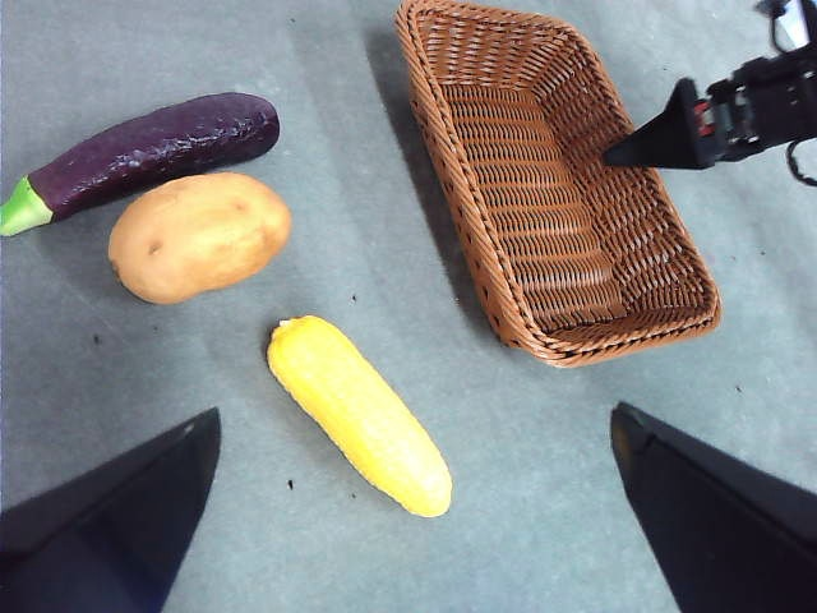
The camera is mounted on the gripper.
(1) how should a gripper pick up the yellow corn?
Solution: close the fingers across its narrow width near the middle and squeeze gently.
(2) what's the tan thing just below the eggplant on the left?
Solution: a potato
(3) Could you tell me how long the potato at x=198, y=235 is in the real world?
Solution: around 9.2 cm
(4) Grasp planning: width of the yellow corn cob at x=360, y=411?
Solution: around 4.1 cm
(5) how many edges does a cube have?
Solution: twelve
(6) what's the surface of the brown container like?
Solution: it has a woven wicker texture with rows of strands.
